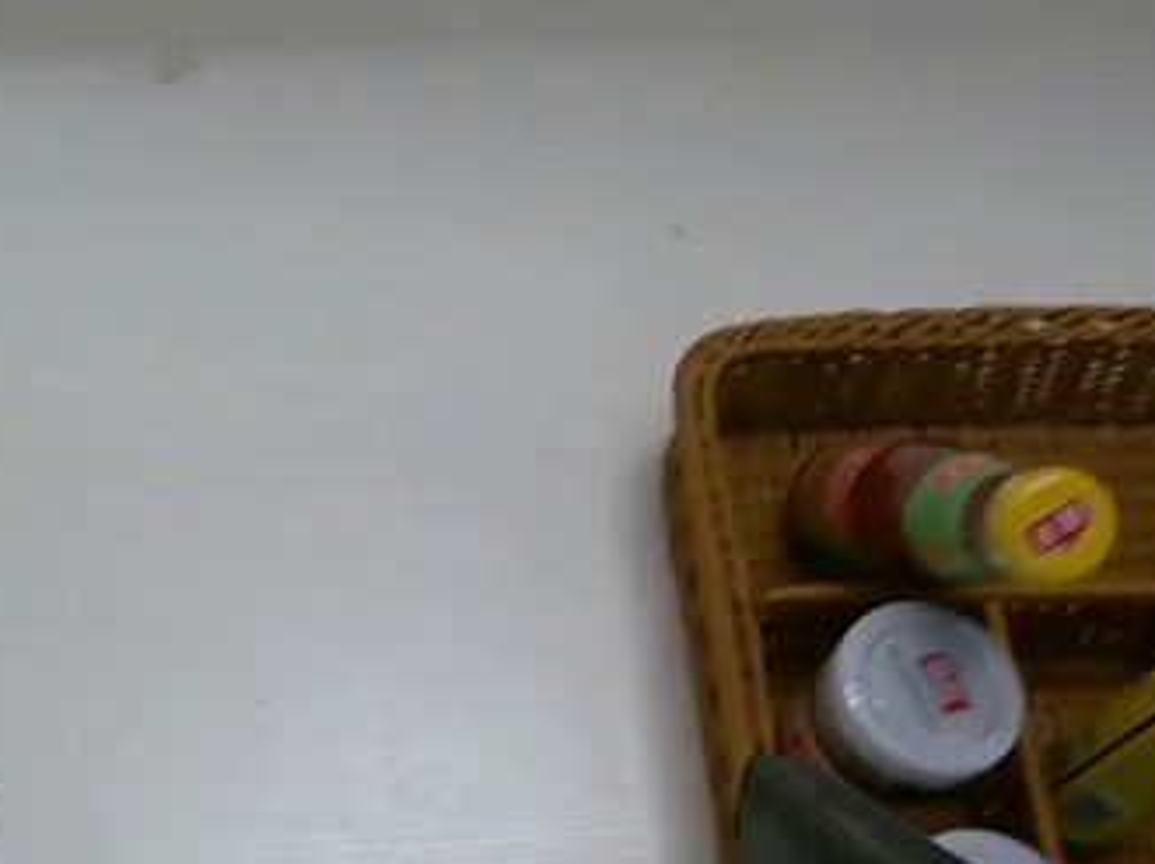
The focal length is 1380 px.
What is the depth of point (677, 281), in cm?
63.8
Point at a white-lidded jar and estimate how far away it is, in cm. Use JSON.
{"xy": [918, 694], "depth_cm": 43.7}
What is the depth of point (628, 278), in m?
0.64
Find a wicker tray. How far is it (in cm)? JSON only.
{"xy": [1142, 397], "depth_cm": 58.9}
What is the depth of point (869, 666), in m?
0.44
